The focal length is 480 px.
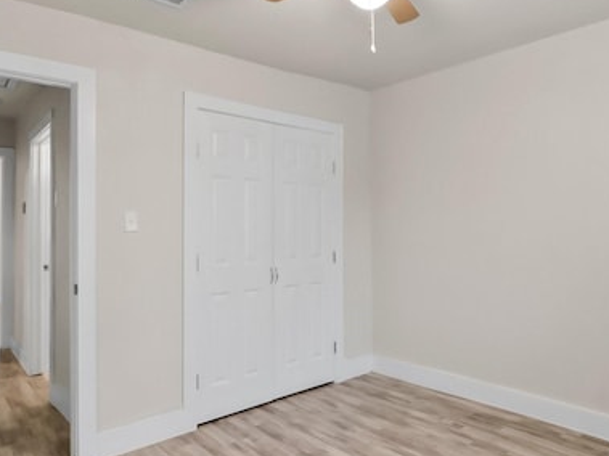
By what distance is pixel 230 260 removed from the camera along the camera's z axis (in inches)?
136

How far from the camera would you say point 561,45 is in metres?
2.93

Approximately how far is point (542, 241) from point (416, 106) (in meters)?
1.50

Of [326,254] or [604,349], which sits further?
[326,254]

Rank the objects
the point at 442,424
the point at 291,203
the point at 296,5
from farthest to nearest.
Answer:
the point at 291,203 > the point at 442,424 > the point at 296,5

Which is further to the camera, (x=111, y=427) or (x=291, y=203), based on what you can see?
(x=291, y=203)

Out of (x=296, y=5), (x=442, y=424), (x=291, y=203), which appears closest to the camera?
(x=296, y=5)

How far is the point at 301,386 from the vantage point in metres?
3.83

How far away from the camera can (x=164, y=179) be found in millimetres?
3140

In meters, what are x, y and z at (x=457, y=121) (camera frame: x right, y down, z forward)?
(1.17, -0.82, 3.58)

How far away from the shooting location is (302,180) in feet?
12.7

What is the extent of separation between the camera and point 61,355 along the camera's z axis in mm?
3624

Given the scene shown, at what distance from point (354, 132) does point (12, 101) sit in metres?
3.31

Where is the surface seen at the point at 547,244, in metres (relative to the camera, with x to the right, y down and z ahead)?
(1.61, 0.11, 3.06)

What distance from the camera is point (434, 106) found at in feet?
12.3

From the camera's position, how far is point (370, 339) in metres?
4.33

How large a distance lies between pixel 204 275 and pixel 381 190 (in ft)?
5.74

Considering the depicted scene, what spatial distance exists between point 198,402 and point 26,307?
2478 millimetres

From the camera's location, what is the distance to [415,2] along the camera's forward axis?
8.25 ft

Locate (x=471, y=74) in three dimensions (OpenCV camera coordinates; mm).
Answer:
(1246, -1141, 3459)

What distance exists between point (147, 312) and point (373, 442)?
1.59 m

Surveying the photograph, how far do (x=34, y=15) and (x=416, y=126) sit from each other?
2667 millimetres

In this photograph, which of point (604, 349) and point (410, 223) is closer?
point (604, 349)
